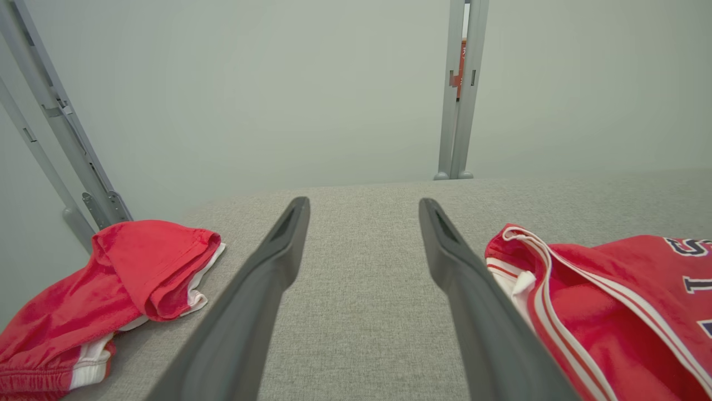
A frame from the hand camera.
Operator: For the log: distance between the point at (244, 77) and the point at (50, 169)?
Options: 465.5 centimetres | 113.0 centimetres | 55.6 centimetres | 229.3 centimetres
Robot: 55.6 centimetres
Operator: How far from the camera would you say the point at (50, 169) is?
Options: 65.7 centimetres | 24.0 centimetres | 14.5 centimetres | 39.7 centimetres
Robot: 65.7 centimetres
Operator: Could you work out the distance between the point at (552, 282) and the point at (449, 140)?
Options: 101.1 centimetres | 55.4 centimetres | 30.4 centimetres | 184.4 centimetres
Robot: 55.4 centimetres
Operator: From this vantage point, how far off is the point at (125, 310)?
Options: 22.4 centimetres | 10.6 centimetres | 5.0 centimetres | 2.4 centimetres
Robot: 22.4 centimetres
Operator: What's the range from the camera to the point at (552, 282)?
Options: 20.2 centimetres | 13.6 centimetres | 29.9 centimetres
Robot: 20.2 centimetres
